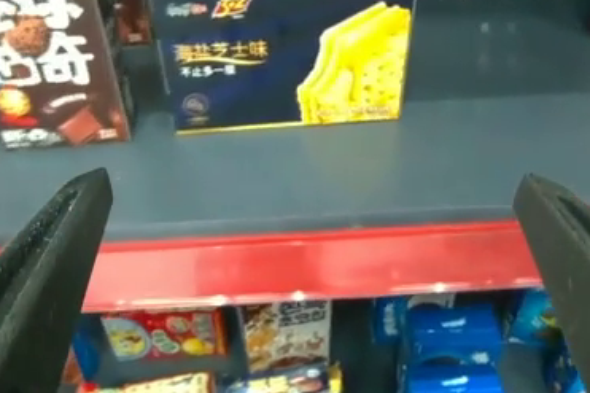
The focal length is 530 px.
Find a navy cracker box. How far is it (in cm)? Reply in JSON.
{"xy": [283, 29], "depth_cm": 31.9}
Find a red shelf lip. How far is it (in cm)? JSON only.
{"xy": [188, 272], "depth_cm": 29.5}
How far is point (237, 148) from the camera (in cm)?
34.9
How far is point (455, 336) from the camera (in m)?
0.56
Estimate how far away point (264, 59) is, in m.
0.33
